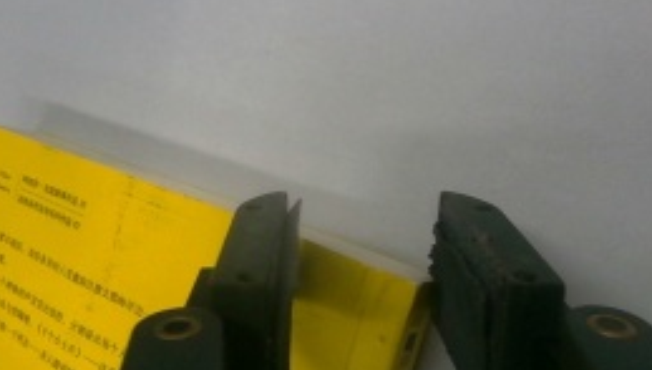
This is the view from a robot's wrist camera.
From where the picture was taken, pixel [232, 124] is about 14.3 centimeters away.
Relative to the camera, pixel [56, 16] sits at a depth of 18.1 centimeters.
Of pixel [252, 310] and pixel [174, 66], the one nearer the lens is pixel [252, 310].
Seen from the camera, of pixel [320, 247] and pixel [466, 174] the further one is pixel [466, 174].
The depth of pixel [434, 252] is 9.5 centimeters.
